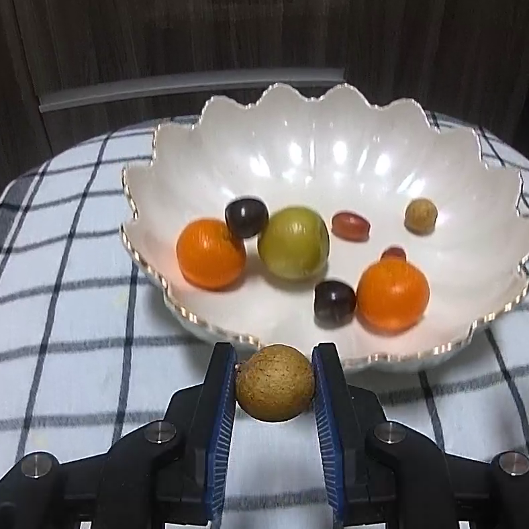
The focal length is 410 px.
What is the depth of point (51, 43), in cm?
58.6
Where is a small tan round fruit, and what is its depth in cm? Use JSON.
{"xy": [272, 386], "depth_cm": 10.6}
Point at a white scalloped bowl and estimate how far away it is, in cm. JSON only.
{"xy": [332, 152], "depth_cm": 36.8}
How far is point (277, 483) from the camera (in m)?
0.190
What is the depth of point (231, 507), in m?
0.179
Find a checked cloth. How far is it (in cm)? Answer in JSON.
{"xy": [60, 350], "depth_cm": 23.9}
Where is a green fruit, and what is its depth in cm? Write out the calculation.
Position in the image: (295, 244)
Opposite edges: (293, 206), (293, 280)
Apparent size = 280 - 206 = 74 px
Physical size ≈ 4.7 cm
Distance = focal length * physical size / apparent size = 410 * 4.7 / 74 = 26.0 cm
